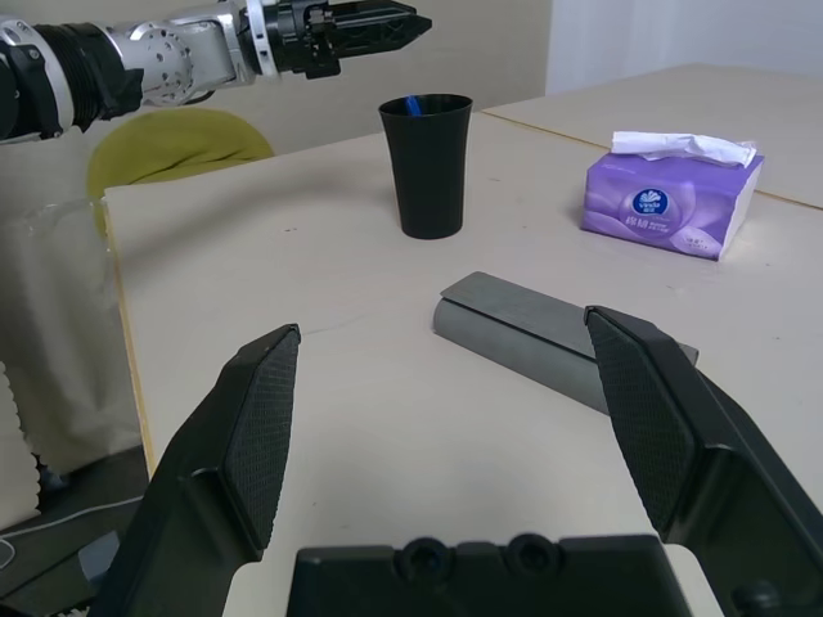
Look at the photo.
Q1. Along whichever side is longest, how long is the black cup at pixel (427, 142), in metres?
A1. Approx. 0.128 metres.

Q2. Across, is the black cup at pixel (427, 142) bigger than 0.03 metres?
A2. Yep.

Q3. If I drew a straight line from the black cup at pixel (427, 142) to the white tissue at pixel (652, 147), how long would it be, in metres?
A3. Approx. 0.184 metres.

